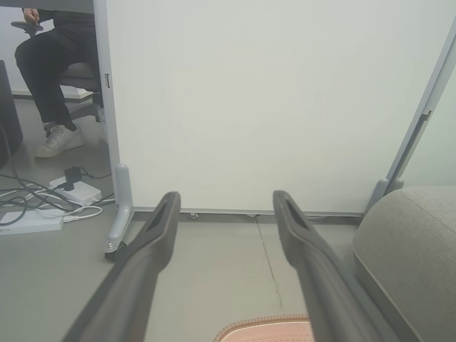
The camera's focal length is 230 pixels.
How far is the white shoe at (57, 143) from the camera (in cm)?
121.2
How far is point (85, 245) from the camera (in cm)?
71.5
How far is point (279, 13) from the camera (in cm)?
56.6
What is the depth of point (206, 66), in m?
0.61
